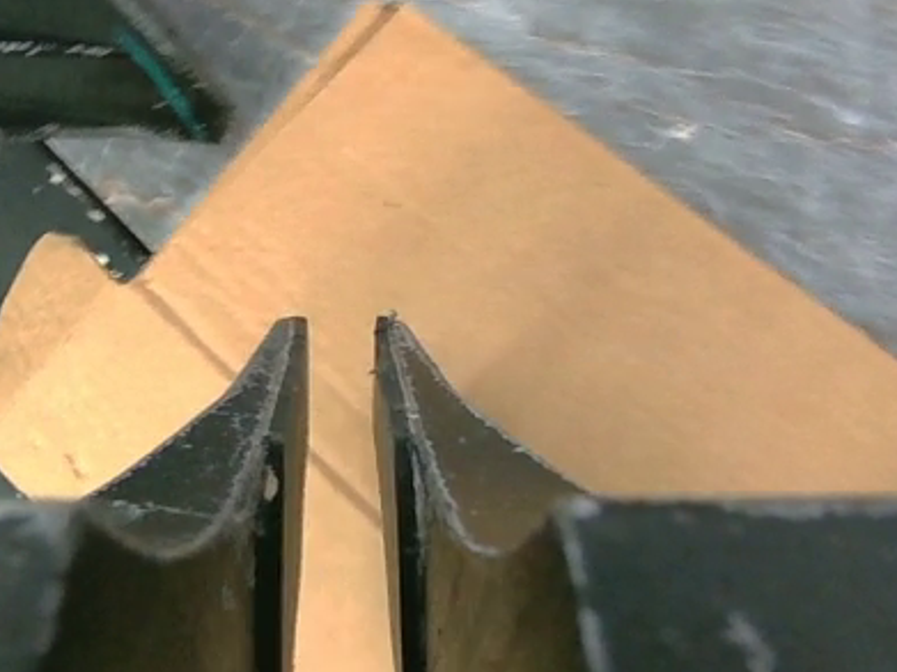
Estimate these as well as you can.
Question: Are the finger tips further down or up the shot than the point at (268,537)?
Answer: The finger tips are further up in the shot.

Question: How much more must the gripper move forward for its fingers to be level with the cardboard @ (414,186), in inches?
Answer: 2.0 in ahead.

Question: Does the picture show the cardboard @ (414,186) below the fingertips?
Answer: No.

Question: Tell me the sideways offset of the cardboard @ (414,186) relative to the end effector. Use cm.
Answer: 1.6 cm to the right, roughly.

